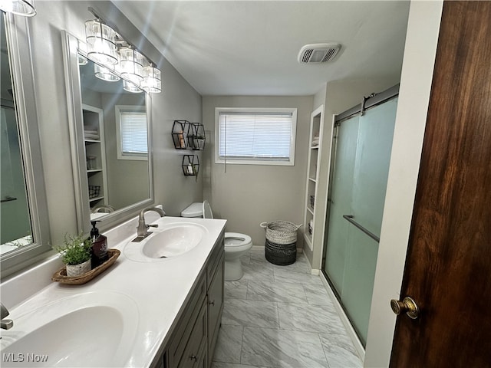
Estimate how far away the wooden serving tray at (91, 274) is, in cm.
75.9
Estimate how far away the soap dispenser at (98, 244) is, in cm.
87.0
